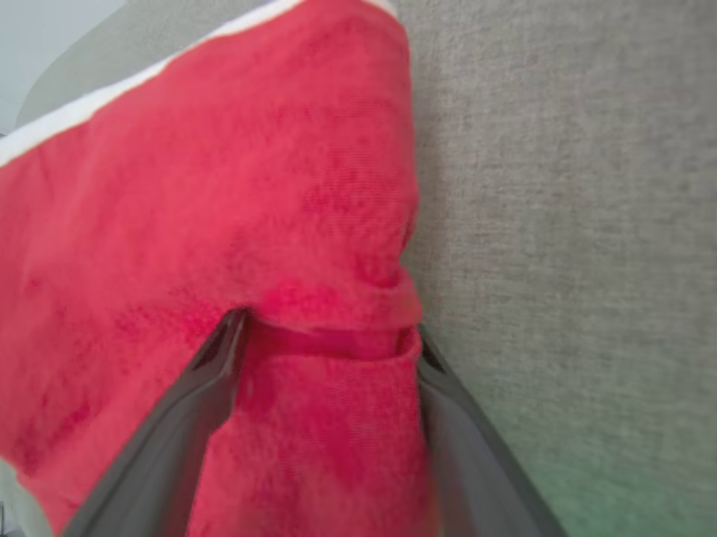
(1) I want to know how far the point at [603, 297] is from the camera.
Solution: It's 9.1 cm away.
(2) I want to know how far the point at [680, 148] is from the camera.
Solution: It's 8.8 cm away.
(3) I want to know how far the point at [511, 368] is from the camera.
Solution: It's 9.7 cm away.
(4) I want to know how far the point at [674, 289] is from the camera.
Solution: It's 8.5 cm away.
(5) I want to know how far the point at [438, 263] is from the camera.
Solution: It's 11.0 cm away.
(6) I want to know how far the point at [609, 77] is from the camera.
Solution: It's 9.7 cm away.
